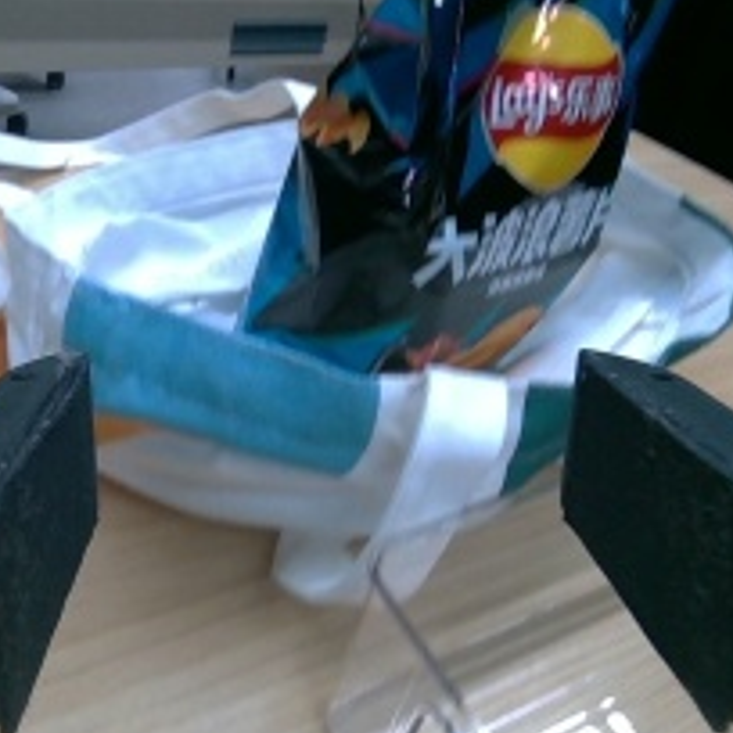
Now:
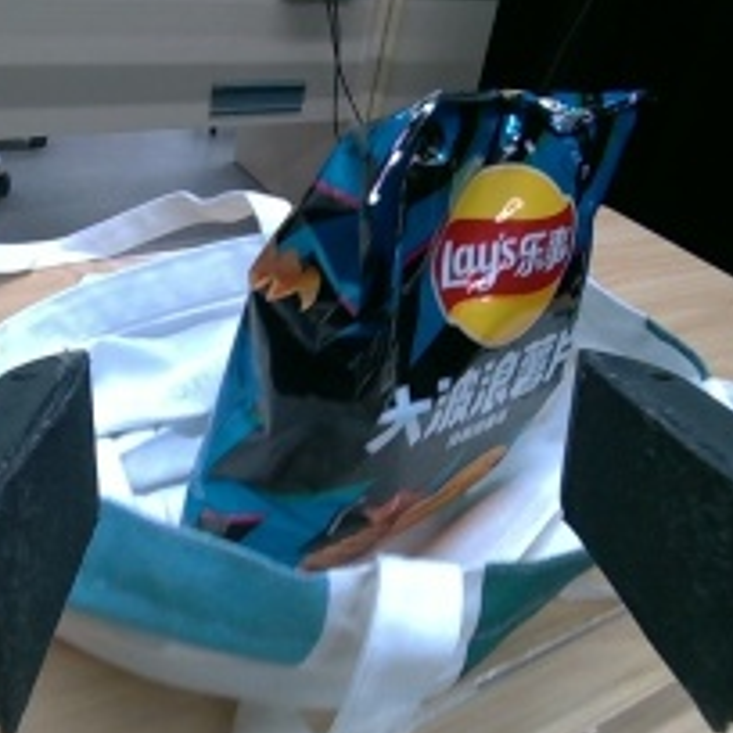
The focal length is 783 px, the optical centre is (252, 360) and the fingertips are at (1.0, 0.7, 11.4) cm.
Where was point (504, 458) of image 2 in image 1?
[538, 324]
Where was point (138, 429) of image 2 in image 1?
[177, 301]
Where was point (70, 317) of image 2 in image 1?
[111, 192]
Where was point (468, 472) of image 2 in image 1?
[505, 330]
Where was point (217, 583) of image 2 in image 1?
[272, 387]
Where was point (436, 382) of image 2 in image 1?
[482, 217]
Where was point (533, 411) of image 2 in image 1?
[567, 278]
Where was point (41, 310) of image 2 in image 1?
[83, 181]
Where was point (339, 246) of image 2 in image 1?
[391, 83]
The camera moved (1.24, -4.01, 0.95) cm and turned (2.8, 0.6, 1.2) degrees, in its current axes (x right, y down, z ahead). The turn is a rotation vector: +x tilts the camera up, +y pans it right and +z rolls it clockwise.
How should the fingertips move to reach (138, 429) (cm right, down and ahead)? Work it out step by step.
In image 1: (177, 301)
Lens distortion: small
Without the rotation = (177, 301) rotated by (-2.8, -0.6, -1.2) degrees = (168, 341)
Parallax in y = 341 - 429 = -88 px
Pixels from centre = 341 - 360 = -19 px
Depth = (focal length · move down - pixels from centre · move ahead) / parallax = (783 · (-4.01) - (-19) · 0.95) / (-88) = (-3139.83 - (-18.05)) / (-88) = -3121.78 / (-88) = 35.5 cm
Right of the camera = (x - centre x) · depth / focal length = (138 - 252) · 35.5 / 783 = -5.2 cm
Down from the camera = (y - centre y) · depth / focal length = (429 - 360) · 35.5 / 783 = 3.1 cm
Offset = (right, down, depth) - fingertips = (-5.2, 3.1, 35.5) - (1.0, 0.7, 11.4) = (-6.2, 2.4, 24.1) cm
Is that point where the fingertips would close? no
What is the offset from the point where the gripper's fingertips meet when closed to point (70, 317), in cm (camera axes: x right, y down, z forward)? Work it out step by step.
In image 1: (111, 192)
Lens distortion: small
Without the rotation = (111, 192) rotated by (-2.8, -0.6, -1.2) degrees = (101, 234)
Parallax in y = 234 - 317 = -83 px
Pixels from centre = 234 - 360 = -126 px
Depth = (focal length · move down - pixels from centre · move ahead) / parallax = (783 · (-4.01) - (-126) · 0.95) / (-83) = (-3139.83 - (-119.7)) / (-83) = -3020.13 / (-83) = 36.4 cm
Right of the camera = (x - centre x) · depth / focal length = (70 - 252) · 36.4 / 783 = -8.5 cm
Down from the camera = (y - centre y) · depth / focal length = (317 - 360) · 36.4 / 783 = -2.0 cm
Offset = (right, down, depth) - fingertips = (-8.5, -2.0, 36.4) - (1.0, 0.7, 11.4) = (-9.5, -2.7, 25.0) cm
Is that point where the fingertips would close? no
